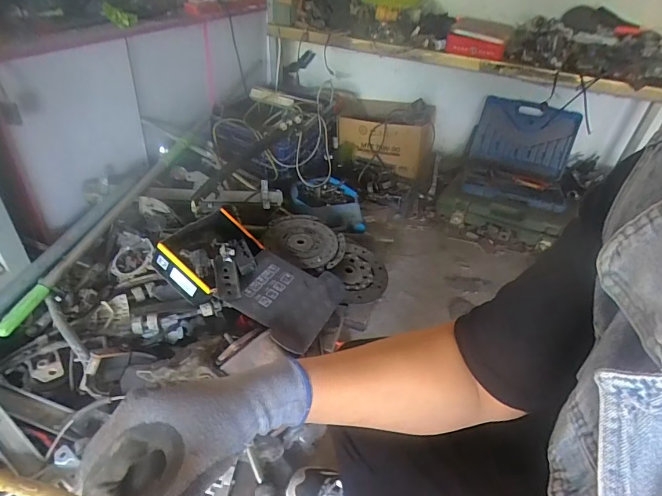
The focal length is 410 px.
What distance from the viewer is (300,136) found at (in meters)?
1.440

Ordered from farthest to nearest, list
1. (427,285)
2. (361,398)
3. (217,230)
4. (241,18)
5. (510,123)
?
(510,123)
(241,18)
(427,285)
(217,230)
(361,398)

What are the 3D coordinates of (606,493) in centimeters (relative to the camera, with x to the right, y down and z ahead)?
(13.5, 12.1, 20.2)

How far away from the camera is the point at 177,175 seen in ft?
4.237

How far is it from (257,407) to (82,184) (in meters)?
1.068

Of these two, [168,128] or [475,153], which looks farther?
[475,153]

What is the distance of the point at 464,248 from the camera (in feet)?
4.617

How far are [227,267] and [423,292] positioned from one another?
23.01 inches

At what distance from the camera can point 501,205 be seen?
1.470 meters

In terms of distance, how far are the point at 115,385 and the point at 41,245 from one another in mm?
439

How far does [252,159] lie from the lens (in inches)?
54.40

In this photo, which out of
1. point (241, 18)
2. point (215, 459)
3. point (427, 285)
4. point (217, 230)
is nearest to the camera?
point (215, 459)

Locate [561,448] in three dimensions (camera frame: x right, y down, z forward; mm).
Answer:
(143, 124, 256)

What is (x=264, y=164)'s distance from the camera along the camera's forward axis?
4.638 feet

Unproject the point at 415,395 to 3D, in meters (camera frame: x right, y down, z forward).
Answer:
(0.070, 0.123, 0.343)

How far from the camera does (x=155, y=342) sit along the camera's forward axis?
0.915m

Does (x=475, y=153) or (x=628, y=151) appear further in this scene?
(x=475, y=153)

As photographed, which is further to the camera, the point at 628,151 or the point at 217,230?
the point at 628,151

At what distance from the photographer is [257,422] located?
282 mm

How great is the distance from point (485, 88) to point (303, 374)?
4.979 feet

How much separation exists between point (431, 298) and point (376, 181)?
1.988ft

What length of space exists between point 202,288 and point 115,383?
9.85 inches

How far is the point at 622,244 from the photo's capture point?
214 mm
